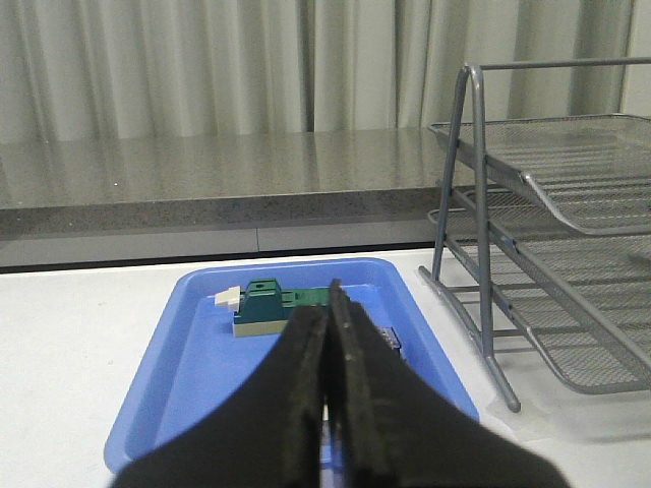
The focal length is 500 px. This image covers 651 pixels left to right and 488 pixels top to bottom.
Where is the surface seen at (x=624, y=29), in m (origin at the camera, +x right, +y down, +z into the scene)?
(0.668, -0.430, 1.127)

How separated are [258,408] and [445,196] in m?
0.50

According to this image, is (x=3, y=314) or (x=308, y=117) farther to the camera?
(x=308, y=117)

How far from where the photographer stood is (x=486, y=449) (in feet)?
0.21

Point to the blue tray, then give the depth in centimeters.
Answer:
(184, 366), 47.5 centimeters

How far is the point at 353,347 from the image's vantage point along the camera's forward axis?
9.4 centimetres

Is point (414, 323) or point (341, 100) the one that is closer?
point (414, 323)

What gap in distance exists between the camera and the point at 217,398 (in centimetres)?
42.9

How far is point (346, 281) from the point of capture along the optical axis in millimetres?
629

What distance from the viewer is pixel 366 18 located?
1122 millimetres

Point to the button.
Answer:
[390,343]

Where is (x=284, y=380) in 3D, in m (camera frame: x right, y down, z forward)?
(-0.007, 0.027, 0.084)

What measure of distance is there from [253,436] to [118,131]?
1.28 meters

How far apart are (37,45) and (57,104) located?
13.2 cm

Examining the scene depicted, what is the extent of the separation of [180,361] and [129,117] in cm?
89.5

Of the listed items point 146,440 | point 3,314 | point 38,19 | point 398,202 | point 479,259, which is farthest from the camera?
point 38,19

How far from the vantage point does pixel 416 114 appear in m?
1.22

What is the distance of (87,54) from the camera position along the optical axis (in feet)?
3.84

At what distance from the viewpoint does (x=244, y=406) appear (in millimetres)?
76
